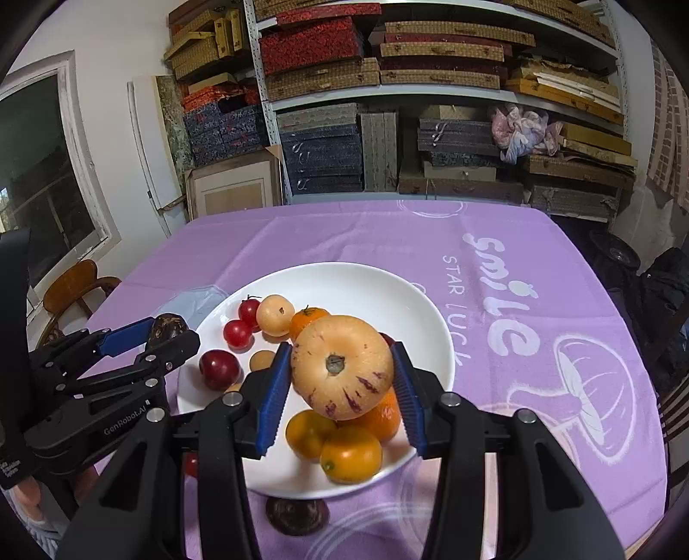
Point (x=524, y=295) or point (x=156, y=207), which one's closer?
Point (x=524, y=295)
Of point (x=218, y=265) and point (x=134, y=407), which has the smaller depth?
Point (x=134, y=407)
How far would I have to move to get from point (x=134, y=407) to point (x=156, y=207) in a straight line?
1.560 m
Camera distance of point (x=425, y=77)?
0.830 m
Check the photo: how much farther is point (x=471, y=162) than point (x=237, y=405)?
0.938 m
